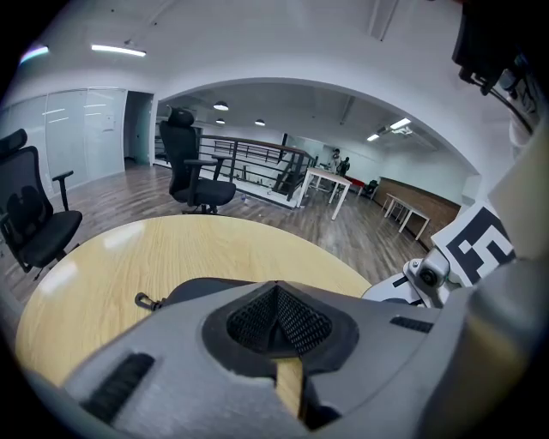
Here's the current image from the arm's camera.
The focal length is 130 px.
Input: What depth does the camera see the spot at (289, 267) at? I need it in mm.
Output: Approximately 207 millimetres.
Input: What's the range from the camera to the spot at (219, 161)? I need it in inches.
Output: That's 49.5 inches.
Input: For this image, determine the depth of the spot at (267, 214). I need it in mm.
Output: Approximately 1927 millimetres.
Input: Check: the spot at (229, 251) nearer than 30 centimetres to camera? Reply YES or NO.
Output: YES.
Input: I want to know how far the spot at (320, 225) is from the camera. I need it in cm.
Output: About 200.7 centimetres from the camera.
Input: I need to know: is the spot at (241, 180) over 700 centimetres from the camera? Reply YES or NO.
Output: NO.
